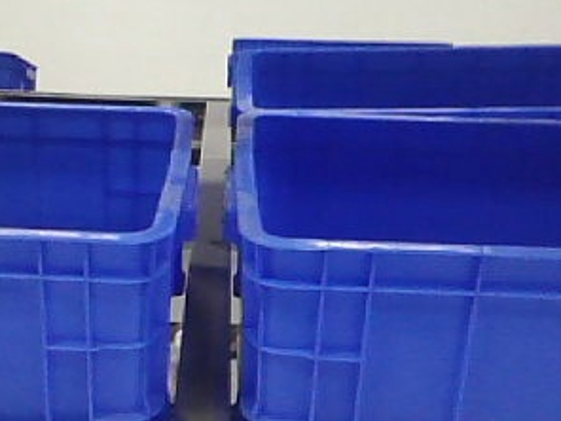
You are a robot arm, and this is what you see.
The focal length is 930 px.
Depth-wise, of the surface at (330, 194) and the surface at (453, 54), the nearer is the surface at (330, 194).
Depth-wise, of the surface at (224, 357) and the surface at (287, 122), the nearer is the surface at (224, 357).
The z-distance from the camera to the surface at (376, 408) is 606 mm.
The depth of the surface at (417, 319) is 582 mm.
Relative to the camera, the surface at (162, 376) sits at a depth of 615 mm.
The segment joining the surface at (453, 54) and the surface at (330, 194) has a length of 360 mm.
